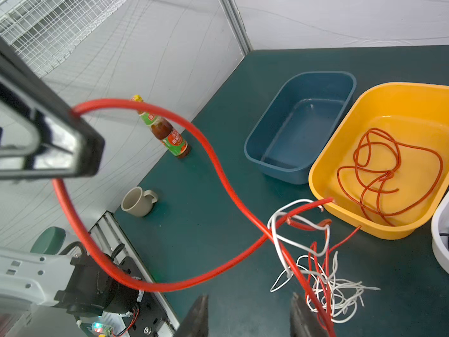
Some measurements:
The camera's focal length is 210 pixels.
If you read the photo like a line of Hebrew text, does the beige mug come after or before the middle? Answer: after
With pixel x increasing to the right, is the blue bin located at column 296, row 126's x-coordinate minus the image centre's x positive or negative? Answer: positive
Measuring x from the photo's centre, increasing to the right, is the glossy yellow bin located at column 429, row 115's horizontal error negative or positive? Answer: positive
